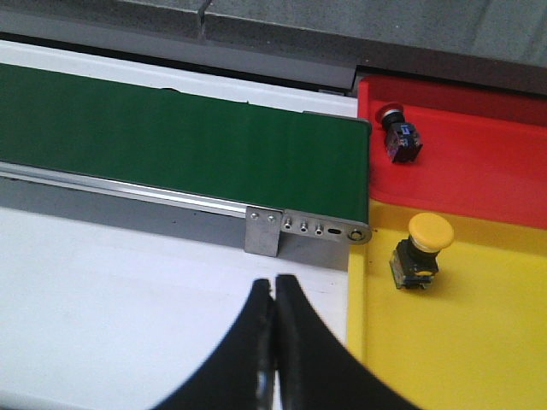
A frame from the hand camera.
[INFO] the surface at [411, 114] ↔ the surface at [265, 163] distance (millimeters): 291
[INFO] the surface at [506, 319] → the surface at [179, 49] length (millimeters): 541
[INFO] the surface at [411, 114] distance from viewpoint (millimeters): 604
[INFO] the surface at [155, 252] distance from lens (millimeters): 421
[INFO] relative depth the surface at [179, 49] wrt the surface at [265, 163] (millimeters): 213
